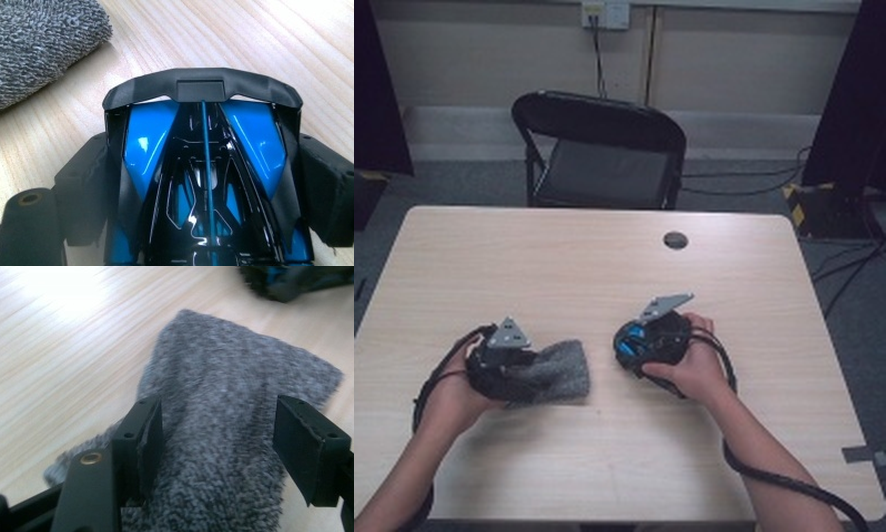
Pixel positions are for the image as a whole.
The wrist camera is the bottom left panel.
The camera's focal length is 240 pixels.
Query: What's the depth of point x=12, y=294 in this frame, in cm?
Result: About 19.0 cm
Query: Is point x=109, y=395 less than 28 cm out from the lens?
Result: Yes
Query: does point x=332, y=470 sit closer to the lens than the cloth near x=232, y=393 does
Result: Yes
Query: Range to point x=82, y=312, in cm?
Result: About 18.1 cm
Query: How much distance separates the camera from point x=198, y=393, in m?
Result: About 0.126 m
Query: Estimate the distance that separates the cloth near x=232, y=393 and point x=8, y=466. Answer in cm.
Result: About 12.2 cm
